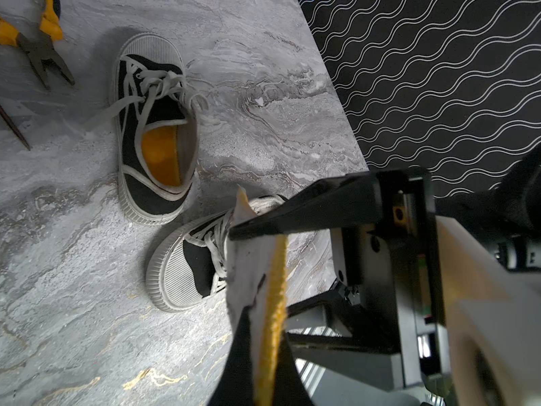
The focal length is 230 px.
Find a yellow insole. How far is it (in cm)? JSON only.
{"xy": [160, 138], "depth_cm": 29.1}
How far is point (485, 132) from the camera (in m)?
0.487
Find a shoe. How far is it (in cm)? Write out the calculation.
Pixel: (185, 272)
Endpoints: (178, 228), (213, 294)
Apparent span = sqrt((213 - 178)^2 + (294 - 228)^2) = 75 px
True span: about 9.2 cm
Distance from the camera = focal length * true span / apparent span = 230 * 9.2 / 75 = 28.2 cm
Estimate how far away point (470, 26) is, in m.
0.442
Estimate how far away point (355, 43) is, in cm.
59.2
